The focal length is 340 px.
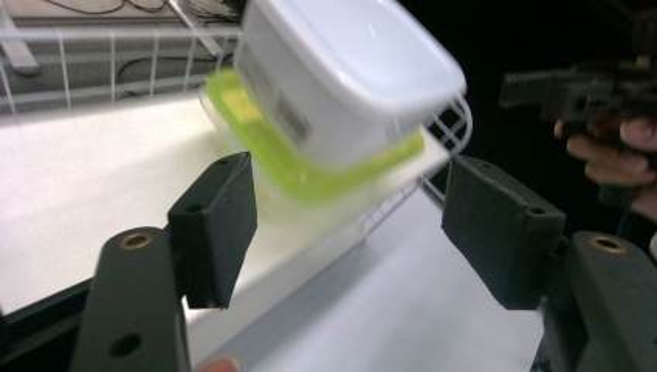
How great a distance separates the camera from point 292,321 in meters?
0.395

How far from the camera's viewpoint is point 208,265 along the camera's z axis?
0.077 meters

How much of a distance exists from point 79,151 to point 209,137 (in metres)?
0.079

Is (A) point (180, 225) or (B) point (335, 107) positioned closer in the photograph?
(A) point (180, 225)

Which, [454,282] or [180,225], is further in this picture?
[454,282]

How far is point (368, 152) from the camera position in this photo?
0.197 meters

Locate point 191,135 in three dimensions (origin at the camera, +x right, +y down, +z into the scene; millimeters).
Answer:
(-96, -35, 238)

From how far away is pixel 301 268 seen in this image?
16.79 inches

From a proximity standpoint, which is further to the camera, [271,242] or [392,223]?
[392,223]

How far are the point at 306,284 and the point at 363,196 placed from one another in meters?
0.203

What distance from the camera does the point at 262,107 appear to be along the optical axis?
0.671 feet

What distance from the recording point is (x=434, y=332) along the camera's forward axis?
47.3 cm

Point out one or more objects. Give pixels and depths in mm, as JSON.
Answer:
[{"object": "tub", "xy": [341, 86], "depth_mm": 154}]

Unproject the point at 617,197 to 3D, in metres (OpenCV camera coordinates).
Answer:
(0.259, 0.011, 0.296)

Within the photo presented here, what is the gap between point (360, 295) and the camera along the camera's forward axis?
0.459 meters

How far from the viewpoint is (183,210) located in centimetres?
7.5

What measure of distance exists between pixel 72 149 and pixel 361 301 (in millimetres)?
370

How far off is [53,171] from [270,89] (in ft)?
0.418
